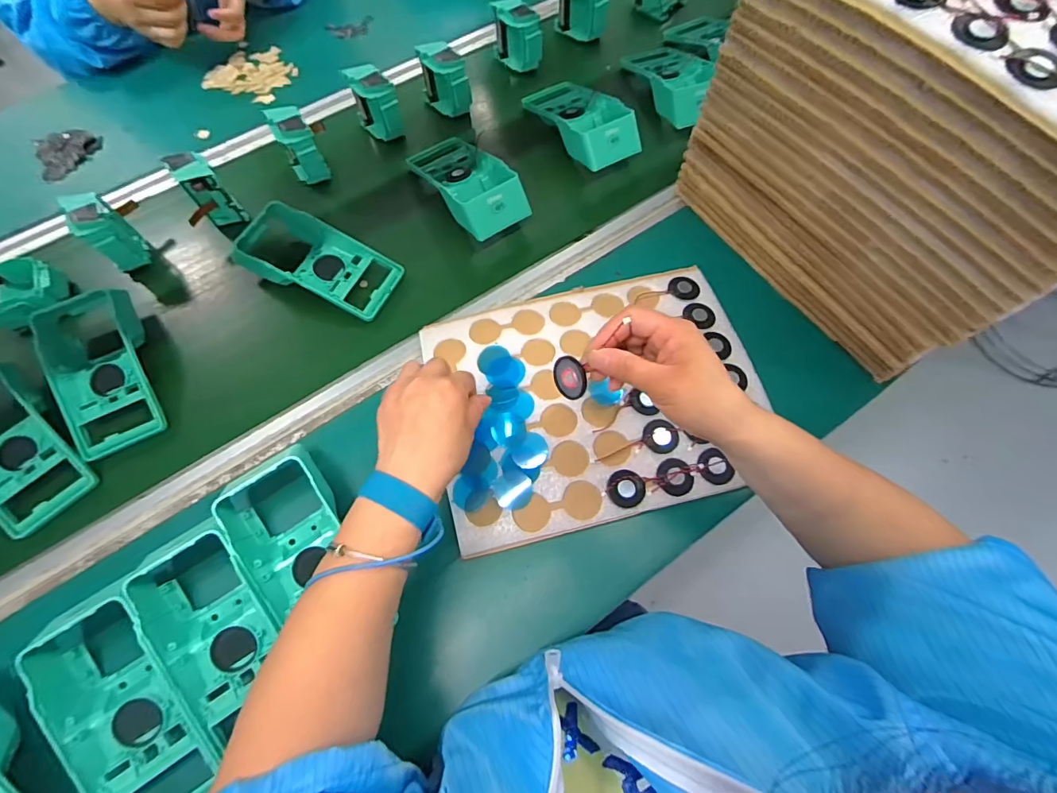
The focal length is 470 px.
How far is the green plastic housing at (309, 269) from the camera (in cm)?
53.5
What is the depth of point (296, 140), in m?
0.58
